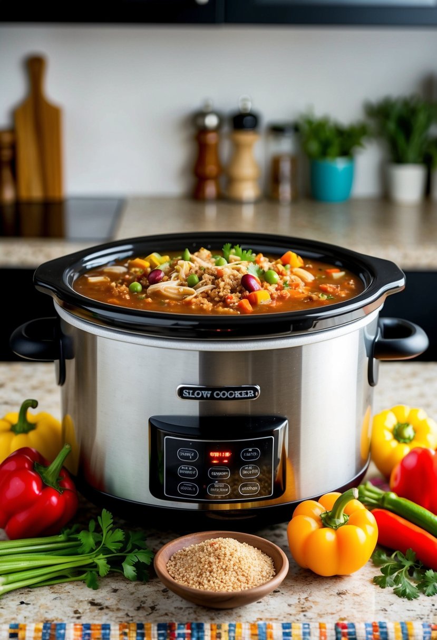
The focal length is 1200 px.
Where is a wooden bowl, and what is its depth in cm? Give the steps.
Position in the image: (221, 595)
Opposite edges: (154, 568), (288, 571)
Apparent size = √((288 − 154)² + (571 − 568)²) = 134 px
Physical size ≈ 12.0 cm
Distance from the camera = focal length × physical size ÷ apparent size = 1200 × 12.0 ÷ 134 = 107.5 cm
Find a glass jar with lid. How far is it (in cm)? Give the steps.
Position in the image: (282, 162)
Opposite edges: (281, 122), (282, 202)
Apparent size = √((282 − 281)² + (202 − 122)²) = 80 px
Physical size ≈ 15.7 cm
Distance from the camera = focal length × physical size ÷ apparent size = 1200 × 15.7 ÷ 80 = 235.5 cm
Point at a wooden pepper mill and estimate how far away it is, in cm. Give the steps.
Position in the image: (244, 156)
Opposite edges: (243, 201), (245, 96)
Apparent size = √((245 − 243)² + (201 − 96)²) = 105 px
Physical size ≈ 20.4 cm
Distance from the camera = focal length × physical size ÷ apparent size = 1200 × 20.4 ÷ 105 = 233.1 cm
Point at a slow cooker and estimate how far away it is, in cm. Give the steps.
Position in the image: (216, 388)
Opposite edges: (17, 353), (424, 347)
Apparent size = √((424 − 17)² + (353 − 347)²) = 407 px
Physical size ≈ 39.0 cm
Distance from the camera = focal length × physical size ÷ apparent size = 1200 × 39.0 ÷ 407 = 115.0 cm
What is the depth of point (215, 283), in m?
1.242
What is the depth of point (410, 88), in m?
2.417
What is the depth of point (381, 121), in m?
2.420
